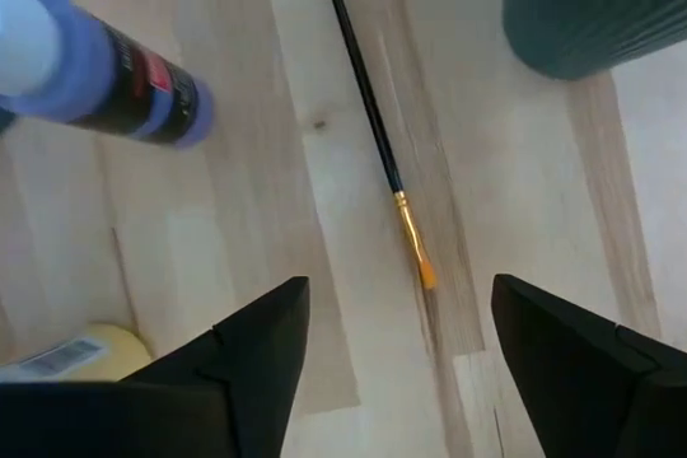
Q: Which direction, left or right from the camera's perspective, does the thin paintbrush @ (381, 140) travel if someone pushes it directly toward the yellow bottle @ (55, 363)?
A: Left
Q: Would the thin paintbrush @ (381, 140) need a longer hook than the purple bottle @ (107, 76) to pull it in to the camera?
A: Yes
Q: If you number the objects in this photo along a horizontal line so that the thin paintbrush @ (381, 140) gets a smaller number than the purple bottle @ (107, 76), do you start counting from the right or left?
A: Right
Q: Would the purple bottle @ (107, 76) need a longer hook than the thin paintbrush @ (381, 140) to pull it in to the camera?
A: No
